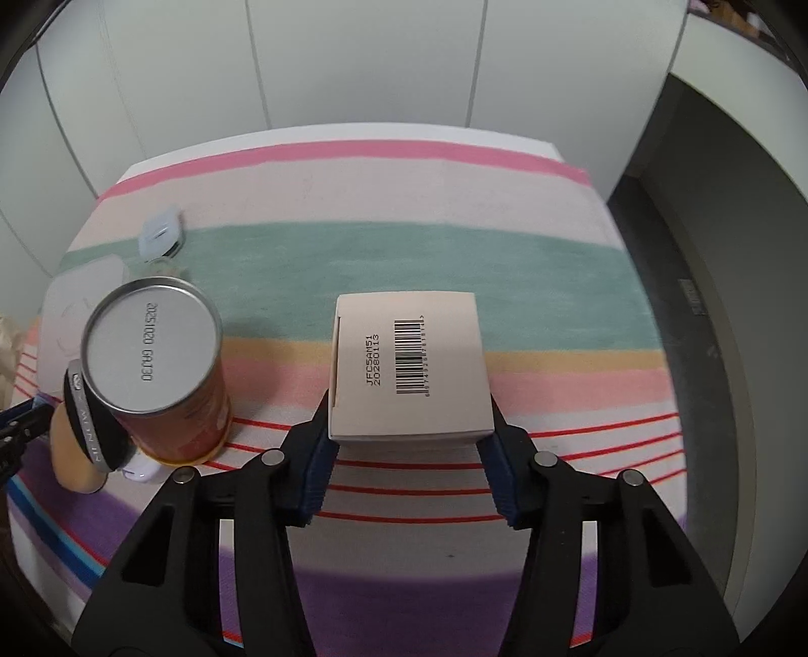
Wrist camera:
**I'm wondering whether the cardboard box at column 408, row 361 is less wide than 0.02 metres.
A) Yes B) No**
B

